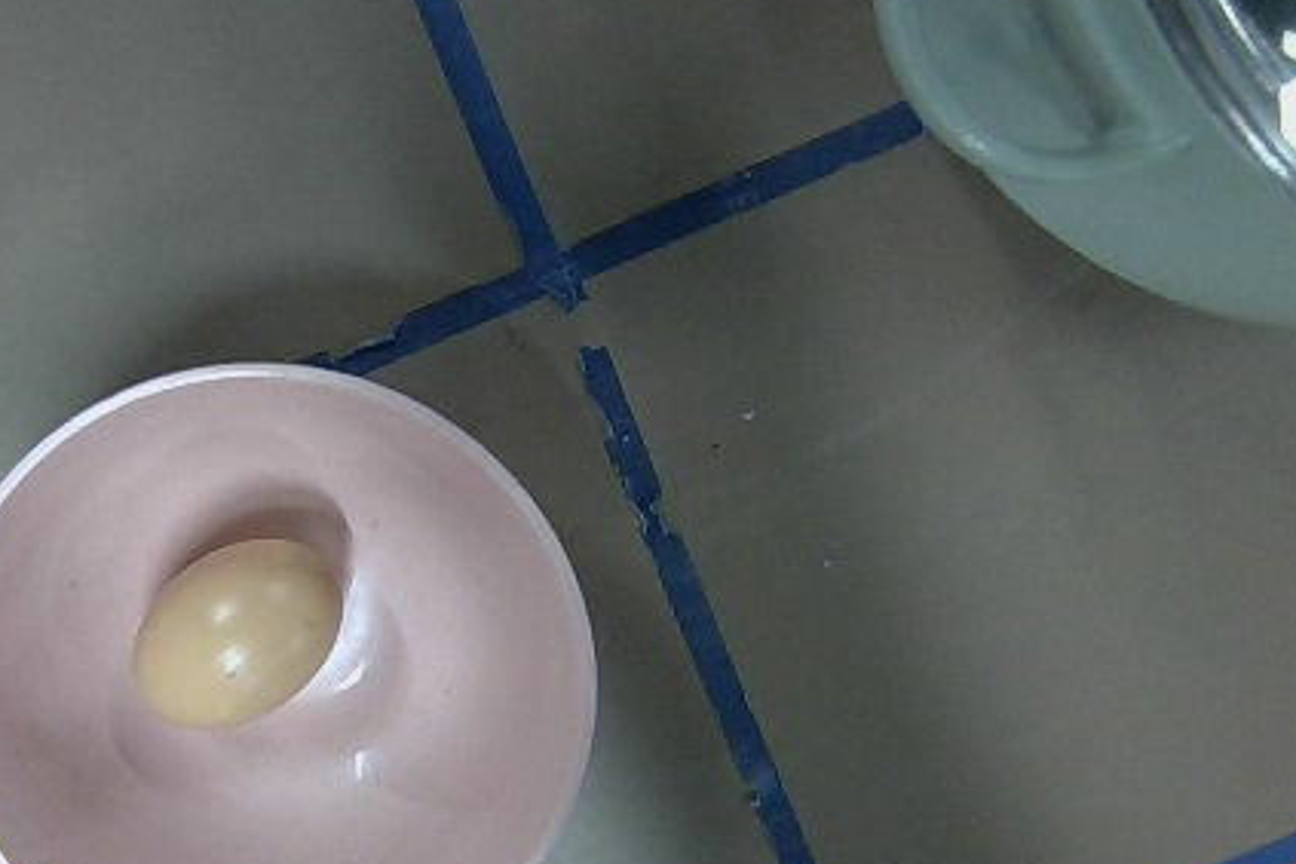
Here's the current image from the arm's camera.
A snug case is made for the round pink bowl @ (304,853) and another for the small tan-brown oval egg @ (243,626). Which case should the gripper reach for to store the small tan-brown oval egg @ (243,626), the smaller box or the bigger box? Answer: The smaller box.
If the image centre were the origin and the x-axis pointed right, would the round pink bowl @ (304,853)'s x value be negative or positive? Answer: Negative.
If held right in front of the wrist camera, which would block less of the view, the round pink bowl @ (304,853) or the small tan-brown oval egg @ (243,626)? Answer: The small tan-brown oval egg.
